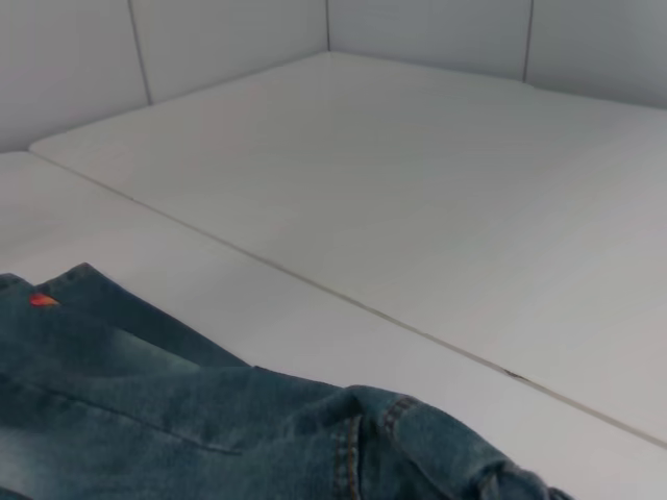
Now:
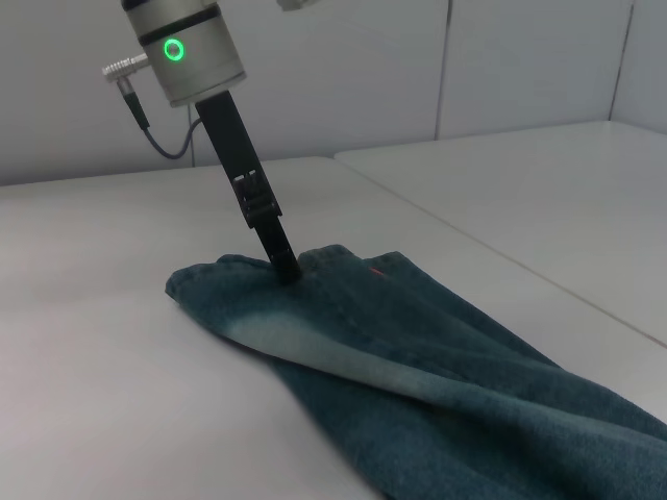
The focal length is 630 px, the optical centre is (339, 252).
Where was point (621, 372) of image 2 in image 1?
[312, 345]
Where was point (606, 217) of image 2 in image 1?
[316, 164]
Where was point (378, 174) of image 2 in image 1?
[80, 161]
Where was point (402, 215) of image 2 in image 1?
[103, 209]
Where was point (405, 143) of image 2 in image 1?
[116, 114]
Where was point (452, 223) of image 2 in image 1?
[159, 207]
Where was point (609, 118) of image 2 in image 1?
[328, 48]
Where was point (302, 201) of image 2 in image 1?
out of view
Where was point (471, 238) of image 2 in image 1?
[177, 221]
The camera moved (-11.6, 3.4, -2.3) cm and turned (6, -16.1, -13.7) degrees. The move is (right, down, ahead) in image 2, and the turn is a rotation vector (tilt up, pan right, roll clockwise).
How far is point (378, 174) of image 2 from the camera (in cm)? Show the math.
Match in image 1: (80, 161)
Lens distortion: small
With the camera's turn undone = (80, 161) rotated by (-6, 16.1, 13.7) degrees = (289, 197)
Shift in x = 289 - 378 = -89 px
Pixels from centre = 289 - 339 = -50 px
Depth = (focal length · move right - pixels from centre · move ahead) / shift = (630 · (-11.6) - (-50) · (-2.3)) / (-89) = (-7308 - 115) / (-89) = -7423 / (-89) = 83.4 cm
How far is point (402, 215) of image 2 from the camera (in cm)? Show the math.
Match in image 1: (103, 209)
Lens distortion: small
With the camera's turn undone = (103, 209) rotated by (-6, 16.1, 13.7) degrees = (297, 245)
Shift in x = 297 - 402 = -105 px
Pixels from centre = 297 - 339 = -42 px
Depth = (focal length · move right - pixels from centre · move ahead) / shift = (630 · (-11.6) - (-42) · (-2.3)) / (-105) = (-7308 - 96.6) / (-105) = -7404.6 / (-105) = 70.5 cm
